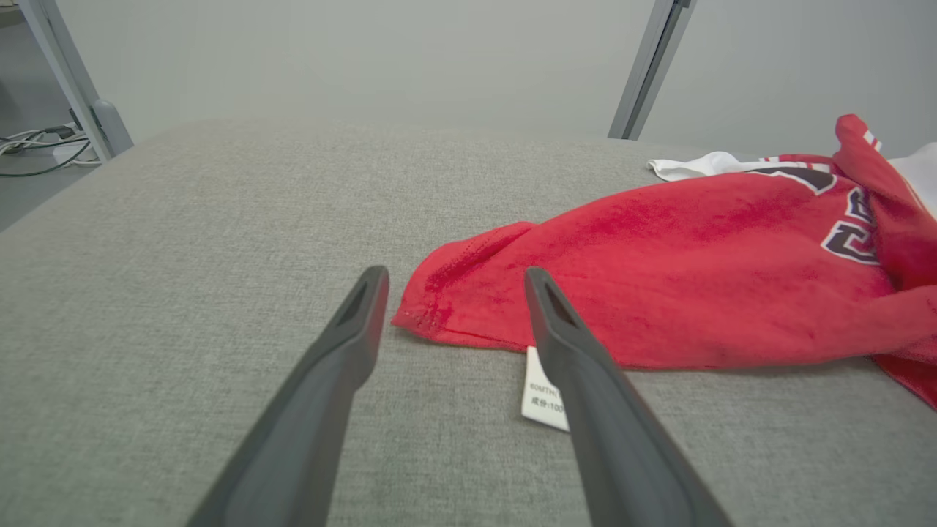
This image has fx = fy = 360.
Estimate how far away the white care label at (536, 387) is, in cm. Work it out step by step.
True size ≈ 3.1 cm
Edge pixels: (527, 348), (546, 424)
Size in pixels = √((546 − 527)² + (424 − 348)²) = 78 px
Depth = focal length × true size ÷ size in pixels = 360 × 3.1 ÷ 78 = 14.3 cm
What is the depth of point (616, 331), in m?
0.156
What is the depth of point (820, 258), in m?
0.170
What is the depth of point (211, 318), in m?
0.164
